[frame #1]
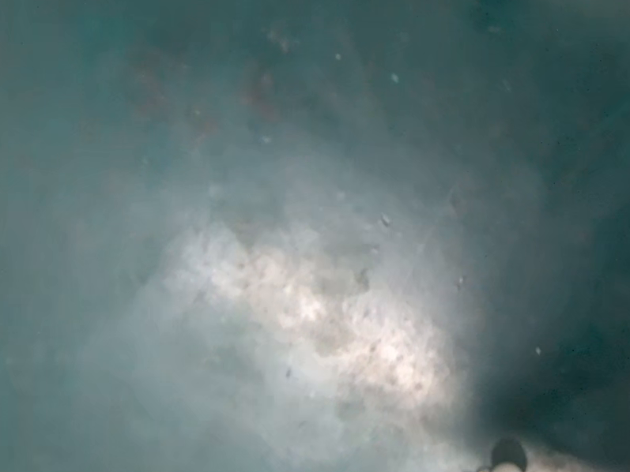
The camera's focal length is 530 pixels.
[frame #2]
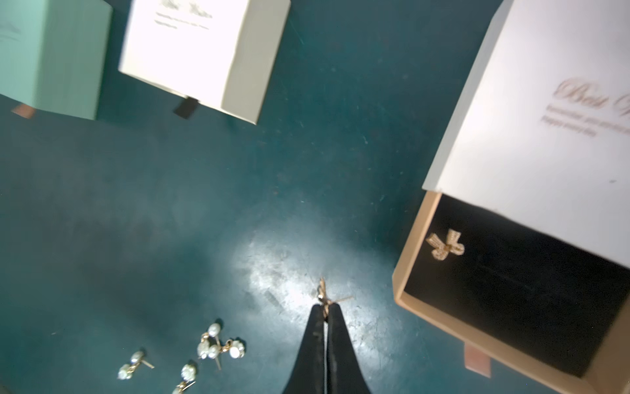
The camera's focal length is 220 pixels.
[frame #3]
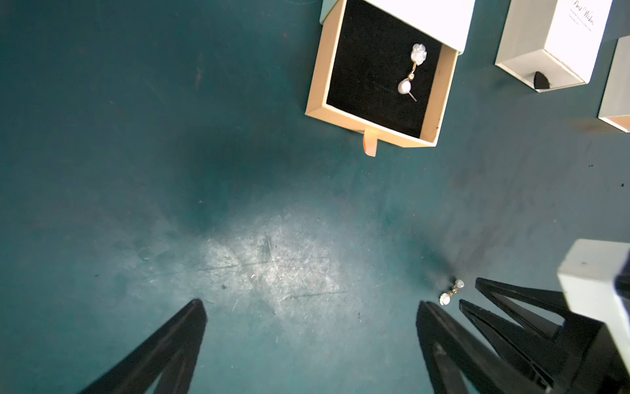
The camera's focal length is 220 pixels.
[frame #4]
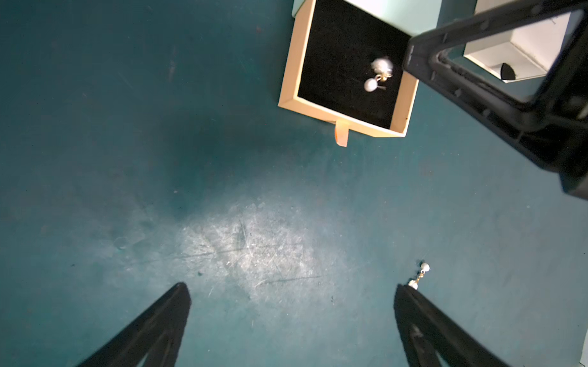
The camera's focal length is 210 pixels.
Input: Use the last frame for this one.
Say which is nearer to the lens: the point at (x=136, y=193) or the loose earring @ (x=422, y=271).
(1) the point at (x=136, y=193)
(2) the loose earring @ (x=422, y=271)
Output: 1
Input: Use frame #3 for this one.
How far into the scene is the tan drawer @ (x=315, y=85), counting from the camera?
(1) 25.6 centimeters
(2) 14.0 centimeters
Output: 2
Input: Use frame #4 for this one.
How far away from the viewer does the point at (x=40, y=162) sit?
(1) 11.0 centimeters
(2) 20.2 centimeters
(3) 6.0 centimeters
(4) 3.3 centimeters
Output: 1
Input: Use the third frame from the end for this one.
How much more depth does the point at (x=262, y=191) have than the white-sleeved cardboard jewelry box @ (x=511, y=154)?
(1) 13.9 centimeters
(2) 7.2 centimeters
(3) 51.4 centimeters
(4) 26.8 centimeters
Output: 2
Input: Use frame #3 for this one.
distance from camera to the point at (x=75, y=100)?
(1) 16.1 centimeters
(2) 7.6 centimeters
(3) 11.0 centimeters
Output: 3
